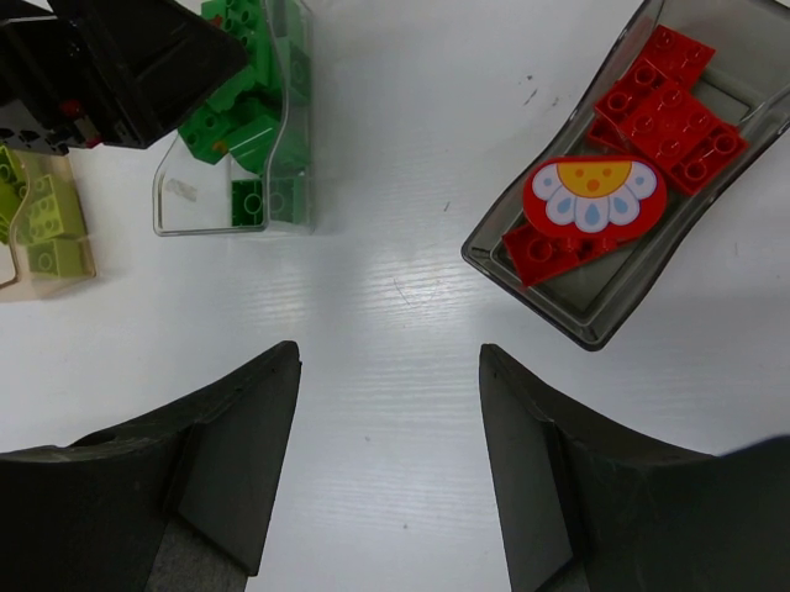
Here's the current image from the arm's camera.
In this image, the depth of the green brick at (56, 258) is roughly 37 centimeters.
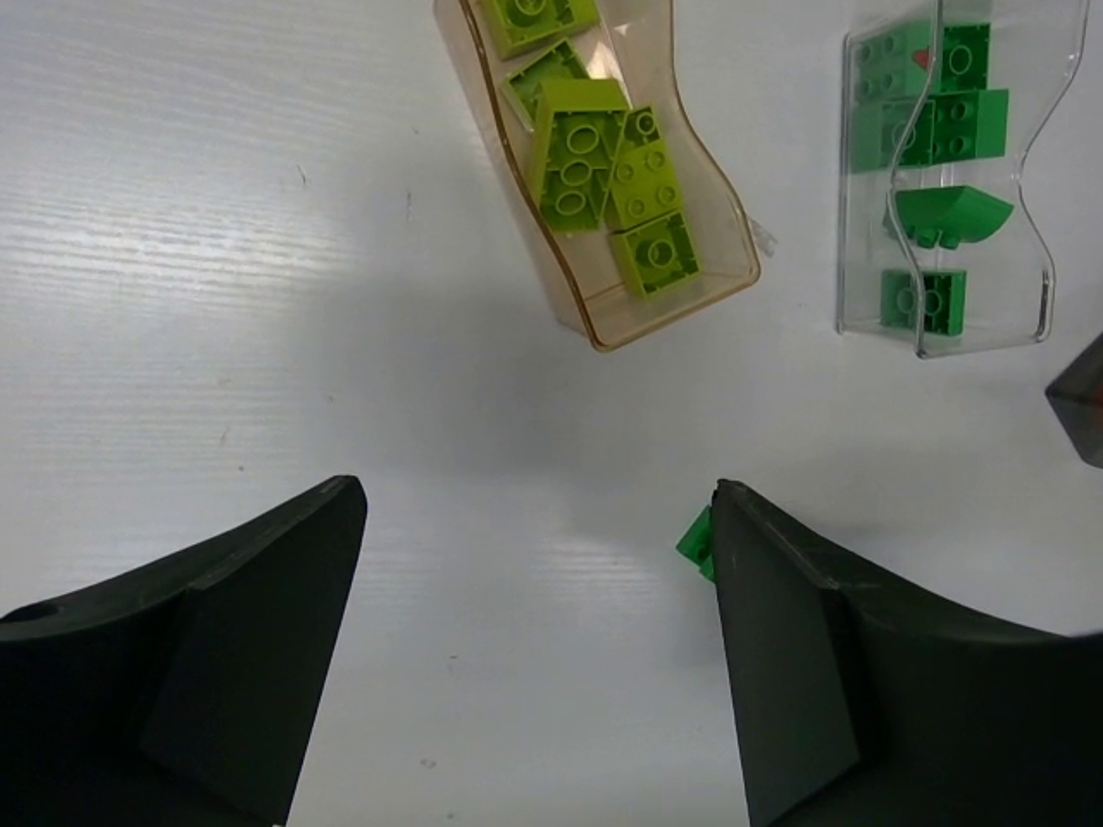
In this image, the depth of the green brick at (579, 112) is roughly 26 centimeters.
